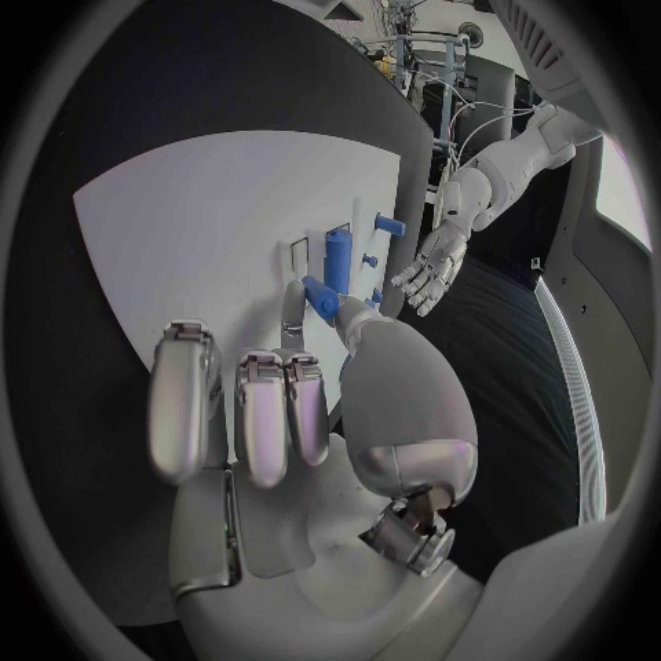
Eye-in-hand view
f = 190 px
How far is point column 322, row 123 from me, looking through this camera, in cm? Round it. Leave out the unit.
12
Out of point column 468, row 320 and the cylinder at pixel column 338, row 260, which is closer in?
cylinder at pixel column 338, row 260
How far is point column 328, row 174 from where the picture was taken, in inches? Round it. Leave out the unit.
6
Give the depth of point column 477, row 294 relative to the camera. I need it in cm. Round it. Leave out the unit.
146
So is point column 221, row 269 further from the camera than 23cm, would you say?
No.
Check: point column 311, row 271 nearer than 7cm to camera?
No.
